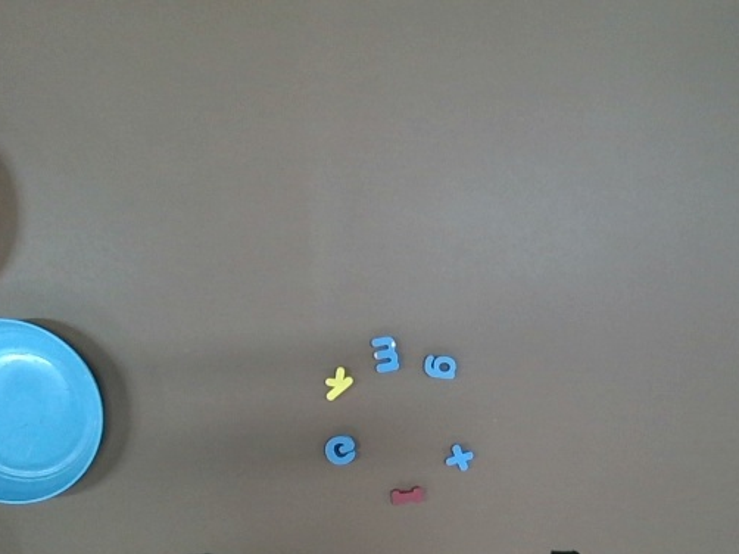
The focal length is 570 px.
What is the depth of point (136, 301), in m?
0.598
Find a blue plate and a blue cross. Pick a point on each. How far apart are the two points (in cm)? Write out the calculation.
Blue plate: pixel (22, 398), depth ≈ 60.9 cm
Blue cross: pixel (461, 457), depth ≈ 61.4 cm
Difference in the image plane ≈ 47.7 cm
Depth difference = 61.4 − 60.9 = 0.5 cm
Distance = √(difference in the image plane² + depth difference²) = √(47.7² + 0.5²) = 47.7 cm
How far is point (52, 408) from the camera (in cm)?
61.0
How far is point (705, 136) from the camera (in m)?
0.570
